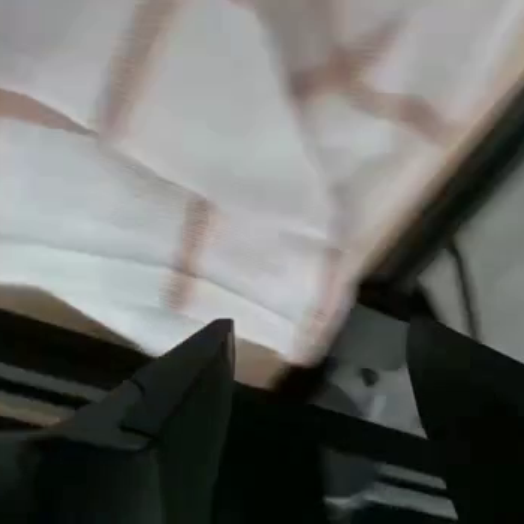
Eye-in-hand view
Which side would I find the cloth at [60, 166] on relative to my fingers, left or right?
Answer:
left
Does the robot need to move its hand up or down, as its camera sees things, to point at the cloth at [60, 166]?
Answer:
up
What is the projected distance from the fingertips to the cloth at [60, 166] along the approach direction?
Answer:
0.8 inches
